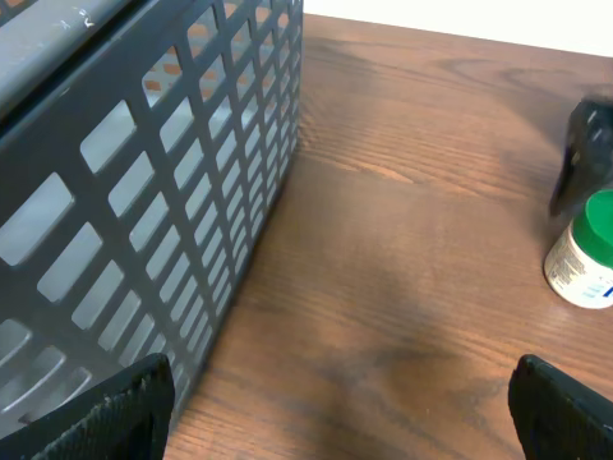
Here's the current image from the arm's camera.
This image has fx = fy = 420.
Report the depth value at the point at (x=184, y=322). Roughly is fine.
24 centimeters

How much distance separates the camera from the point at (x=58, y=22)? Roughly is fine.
10 centimeters

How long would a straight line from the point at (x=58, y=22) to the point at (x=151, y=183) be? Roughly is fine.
8 centimeters

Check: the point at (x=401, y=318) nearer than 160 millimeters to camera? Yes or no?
no

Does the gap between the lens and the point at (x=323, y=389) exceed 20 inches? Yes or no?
no

